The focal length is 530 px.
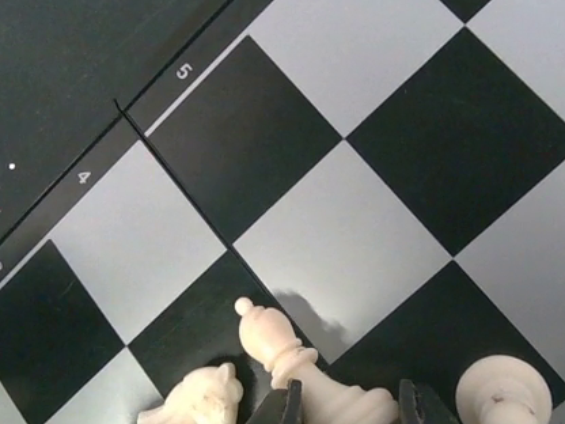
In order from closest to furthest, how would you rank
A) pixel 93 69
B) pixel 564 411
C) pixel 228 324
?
pixel 564 411 < pixel 228 324 < pixel 93 69

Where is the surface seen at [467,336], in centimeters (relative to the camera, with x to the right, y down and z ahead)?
(3.4, 2.3, 9.4)

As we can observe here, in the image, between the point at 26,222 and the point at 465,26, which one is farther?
the point at 26,222

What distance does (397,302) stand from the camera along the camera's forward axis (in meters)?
0.10

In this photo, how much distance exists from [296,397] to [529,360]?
0.04 metres

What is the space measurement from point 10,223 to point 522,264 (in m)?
0.13

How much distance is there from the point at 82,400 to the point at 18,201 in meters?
0.06

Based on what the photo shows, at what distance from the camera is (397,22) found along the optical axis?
0.342 ft

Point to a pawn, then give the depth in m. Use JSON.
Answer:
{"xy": [503, 408], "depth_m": 0.073}

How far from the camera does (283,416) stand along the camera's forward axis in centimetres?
7.6

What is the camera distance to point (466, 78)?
0.10 metres

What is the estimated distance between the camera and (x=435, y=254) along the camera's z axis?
0.320 ft

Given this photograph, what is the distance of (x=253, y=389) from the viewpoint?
0.11 meters

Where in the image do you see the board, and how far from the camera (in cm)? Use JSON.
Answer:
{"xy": [515, 79], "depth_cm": 9.6}

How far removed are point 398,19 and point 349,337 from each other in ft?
0.21

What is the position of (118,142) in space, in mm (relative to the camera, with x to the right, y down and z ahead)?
(-36, -15, 123)

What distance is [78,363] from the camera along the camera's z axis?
0.12 meters

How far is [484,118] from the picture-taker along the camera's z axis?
3.81 inches

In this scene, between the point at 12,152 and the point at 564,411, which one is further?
the point at 12,152
